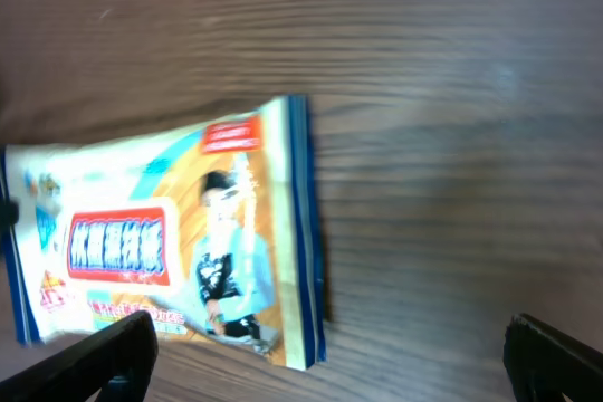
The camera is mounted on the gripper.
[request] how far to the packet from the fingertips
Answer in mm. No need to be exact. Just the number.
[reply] 118
